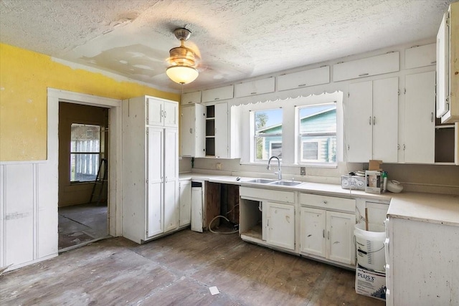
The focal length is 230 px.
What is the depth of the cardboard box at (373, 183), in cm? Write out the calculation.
Edges: (373, 170), (373, 193)
True size ≈ 25.7 cm
Size in the image = 193 − 170 = 23 px
Distance = focal length × true size ÷ size in the image = 230 × 25.7 ÷ 23 = 257.0 cm
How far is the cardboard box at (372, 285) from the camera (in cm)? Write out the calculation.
Edges: (357, 265), (384, 300)
True size ≈ 40.9 cm
Size in the image = √((384 − 357)² + (300 − 265)²) = 44 px
Distance = focal length × true size ÷ size in the image = 230 × 40.9 ÷ 44 = 213.8 cm
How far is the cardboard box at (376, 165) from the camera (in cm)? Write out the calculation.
Edges: (368, 163), (382, 163)
True size ≈ 15.9 cm
Size in the image = 382 − 368 = 14 px
Distance = focal length × true size ÷ size in the image = 230 × 15.9 ÷ 14 = 261.2 cm
